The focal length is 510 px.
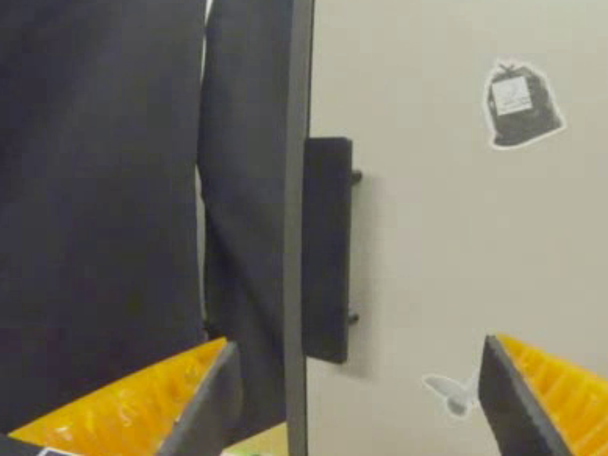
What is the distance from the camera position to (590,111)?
0.202 meters

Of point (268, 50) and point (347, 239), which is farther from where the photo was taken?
point (268, 50)

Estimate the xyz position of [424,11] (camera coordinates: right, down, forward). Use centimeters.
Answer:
(6.8, -13.8, 25.2)

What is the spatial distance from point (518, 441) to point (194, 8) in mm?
1141

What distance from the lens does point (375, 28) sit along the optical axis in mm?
275

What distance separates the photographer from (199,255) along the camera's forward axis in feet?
3.672

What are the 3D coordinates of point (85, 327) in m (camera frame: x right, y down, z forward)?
(-0.434, 0.236, 0.917)

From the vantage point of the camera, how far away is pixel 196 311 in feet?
3.612

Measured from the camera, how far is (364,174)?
290 mm

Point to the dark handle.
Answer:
[327, 250]

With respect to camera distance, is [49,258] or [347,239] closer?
[347,239]

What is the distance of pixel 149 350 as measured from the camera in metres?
1.025

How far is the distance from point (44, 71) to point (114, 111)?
206mm

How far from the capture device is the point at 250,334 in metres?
1.049

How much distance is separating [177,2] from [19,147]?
49.6 centimetres

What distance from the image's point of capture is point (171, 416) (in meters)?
0.109

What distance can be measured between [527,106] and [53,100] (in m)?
0.960

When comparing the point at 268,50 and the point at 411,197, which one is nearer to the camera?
the point at 411,197
